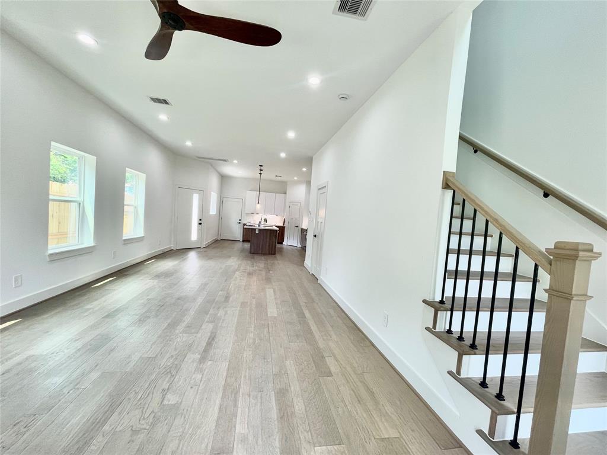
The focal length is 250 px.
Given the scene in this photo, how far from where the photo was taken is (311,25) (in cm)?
204

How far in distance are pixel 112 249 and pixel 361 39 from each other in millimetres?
5035

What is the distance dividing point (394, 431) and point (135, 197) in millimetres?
6092

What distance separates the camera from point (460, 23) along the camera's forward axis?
177cm

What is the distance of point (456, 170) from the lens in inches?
119

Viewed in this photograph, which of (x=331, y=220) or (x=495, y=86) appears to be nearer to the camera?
(x=495, y=86)

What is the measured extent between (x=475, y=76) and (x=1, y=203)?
511 centimetres

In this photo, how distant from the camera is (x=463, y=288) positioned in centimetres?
196

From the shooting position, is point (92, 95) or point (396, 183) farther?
point (92, 95)

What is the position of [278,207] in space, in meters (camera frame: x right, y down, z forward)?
(-1.12, -0.89, 11.23)

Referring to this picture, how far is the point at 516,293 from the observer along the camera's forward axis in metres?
2.00

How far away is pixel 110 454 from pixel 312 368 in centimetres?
136

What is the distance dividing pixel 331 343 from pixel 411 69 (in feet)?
9.04

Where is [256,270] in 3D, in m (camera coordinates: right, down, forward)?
(-1.06, 0.97, 5.66)

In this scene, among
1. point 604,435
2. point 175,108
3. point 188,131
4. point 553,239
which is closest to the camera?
point 604,435

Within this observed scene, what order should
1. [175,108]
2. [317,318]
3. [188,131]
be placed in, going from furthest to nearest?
[188,131], [175,108], [317,318]

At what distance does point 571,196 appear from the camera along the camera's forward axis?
1.90 metres

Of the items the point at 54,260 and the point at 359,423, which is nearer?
the point at 359,423

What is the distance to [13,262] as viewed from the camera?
2.69 m

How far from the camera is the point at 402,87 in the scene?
2.42 metres

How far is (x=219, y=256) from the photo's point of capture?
707 centimetres

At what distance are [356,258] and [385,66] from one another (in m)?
2.14

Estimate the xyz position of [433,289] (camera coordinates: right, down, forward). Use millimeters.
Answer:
(956, 457, 1858)
